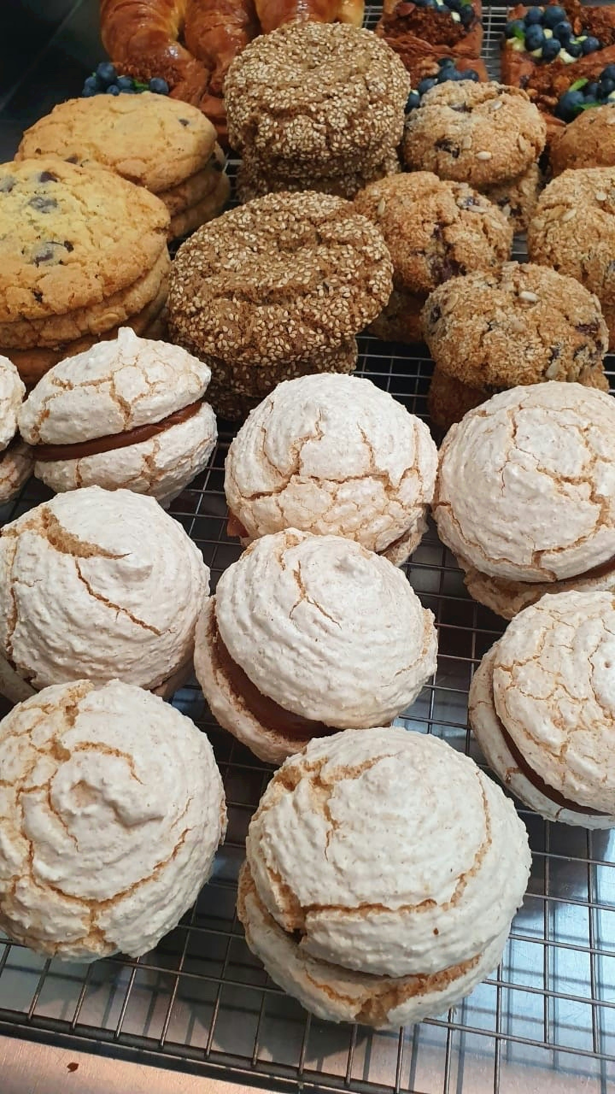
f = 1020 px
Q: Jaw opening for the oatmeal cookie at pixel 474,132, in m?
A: The true width of the oatmeal cookie at pixel 474,132 is 0.07 metres.
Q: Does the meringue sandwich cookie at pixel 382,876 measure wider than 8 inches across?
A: No.
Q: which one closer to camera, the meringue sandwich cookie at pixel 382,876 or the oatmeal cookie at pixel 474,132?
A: Of the oatmeal cookie at pixel 474,132 and the meringue sandwich cookie at pixel 382,876, the one nearer the lens is the meringue sandwich cookie.
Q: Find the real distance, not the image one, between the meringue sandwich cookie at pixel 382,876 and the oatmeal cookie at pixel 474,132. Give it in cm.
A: A straight line from the meringue sandwich cookie at pixel 382,876 to the oatmeal cookie at pixel 474,132 would be 38 centimetres long.
